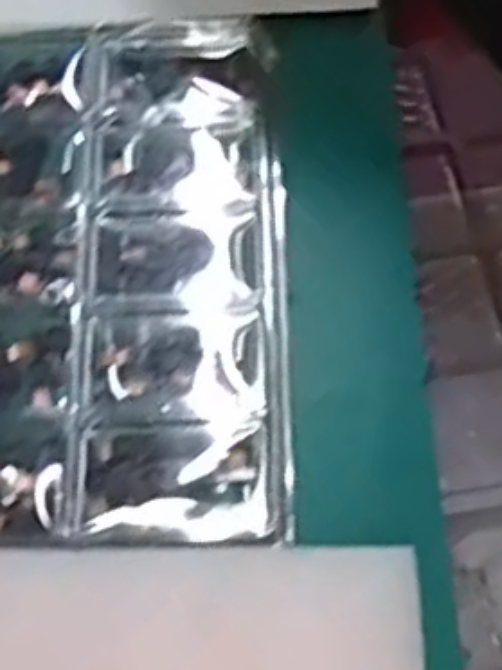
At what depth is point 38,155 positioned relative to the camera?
421 millimetres

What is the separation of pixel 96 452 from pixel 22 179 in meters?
0.117

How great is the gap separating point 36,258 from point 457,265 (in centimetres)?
46.0

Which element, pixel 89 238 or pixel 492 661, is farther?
pixel 492 661

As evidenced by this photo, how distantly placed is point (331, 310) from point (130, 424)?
0.269ft

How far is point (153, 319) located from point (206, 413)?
39mm

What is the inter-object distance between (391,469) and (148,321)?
10.0 cm

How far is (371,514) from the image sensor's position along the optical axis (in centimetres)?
35.3

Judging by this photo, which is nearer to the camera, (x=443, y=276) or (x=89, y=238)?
(x=89, y=238)

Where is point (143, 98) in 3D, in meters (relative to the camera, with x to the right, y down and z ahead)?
(-0.043, -0.094, 0.430)

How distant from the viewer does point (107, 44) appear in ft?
1.444

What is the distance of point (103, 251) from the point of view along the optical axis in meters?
0.401

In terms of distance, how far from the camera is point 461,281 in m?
0.796

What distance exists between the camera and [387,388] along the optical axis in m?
0.378

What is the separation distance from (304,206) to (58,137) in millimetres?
101

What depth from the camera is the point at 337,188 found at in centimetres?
41.6

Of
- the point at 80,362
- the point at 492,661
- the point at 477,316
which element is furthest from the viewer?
the point at 492,661

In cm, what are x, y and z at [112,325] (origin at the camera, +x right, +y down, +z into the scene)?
(-4.9, -0.4, 38.7)

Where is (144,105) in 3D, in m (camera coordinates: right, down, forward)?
(-0.042, -0.091, 0.429)

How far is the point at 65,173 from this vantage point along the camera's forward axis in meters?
0.418

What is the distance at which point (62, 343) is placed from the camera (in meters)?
0.387

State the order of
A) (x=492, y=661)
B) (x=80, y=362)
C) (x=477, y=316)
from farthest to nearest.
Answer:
(x=492, y=661) → (x=477, y=316) → (x=80, y=362)

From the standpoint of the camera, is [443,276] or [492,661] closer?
[443,276]
